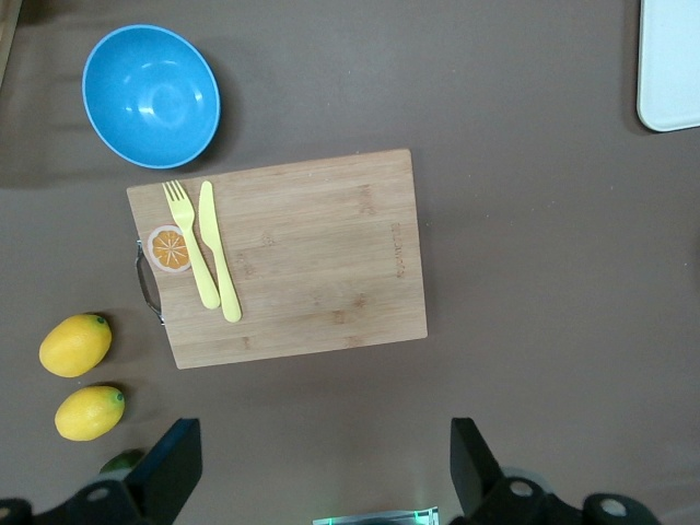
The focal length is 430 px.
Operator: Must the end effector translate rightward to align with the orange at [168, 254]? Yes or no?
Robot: No
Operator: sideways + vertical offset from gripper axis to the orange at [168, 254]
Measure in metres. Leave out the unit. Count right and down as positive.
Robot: (-0.209, -0.048)
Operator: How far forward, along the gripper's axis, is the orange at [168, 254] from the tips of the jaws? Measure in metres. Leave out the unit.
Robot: 0.342
